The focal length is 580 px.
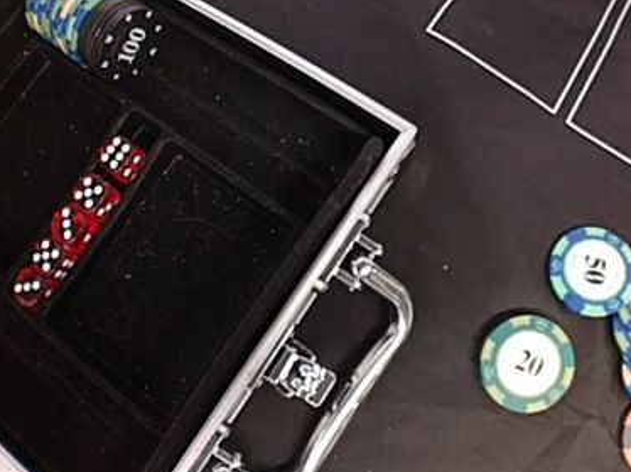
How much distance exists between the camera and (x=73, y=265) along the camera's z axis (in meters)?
0.232

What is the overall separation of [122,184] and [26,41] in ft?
0.311

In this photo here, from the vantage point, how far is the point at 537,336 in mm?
219

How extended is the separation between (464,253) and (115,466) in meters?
0.167

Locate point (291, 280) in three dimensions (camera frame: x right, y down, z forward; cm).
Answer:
(-0.9, 1.6, 20.1)

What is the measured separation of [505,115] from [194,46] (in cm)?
14.3

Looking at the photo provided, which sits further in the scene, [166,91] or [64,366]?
[166,91]

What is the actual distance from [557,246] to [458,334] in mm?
57

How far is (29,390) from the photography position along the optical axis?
0.744 feet

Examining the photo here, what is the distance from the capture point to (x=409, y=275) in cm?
23.3

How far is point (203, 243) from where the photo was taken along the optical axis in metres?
0.239

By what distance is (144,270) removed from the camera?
9.41 inches

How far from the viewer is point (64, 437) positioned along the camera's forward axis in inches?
8.47

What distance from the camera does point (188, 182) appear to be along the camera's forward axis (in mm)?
245

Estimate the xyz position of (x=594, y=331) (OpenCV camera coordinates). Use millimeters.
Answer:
(117, 41, 221)

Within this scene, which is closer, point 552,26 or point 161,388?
point 161,388

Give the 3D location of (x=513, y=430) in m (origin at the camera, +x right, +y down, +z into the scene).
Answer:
(0.079, 0.080, 0.216)

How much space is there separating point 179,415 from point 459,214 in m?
0.138

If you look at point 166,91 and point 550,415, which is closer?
point 550,415

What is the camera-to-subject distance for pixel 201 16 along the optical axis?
9.29 inches

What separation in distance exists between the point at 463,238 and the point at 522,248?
0.085ft
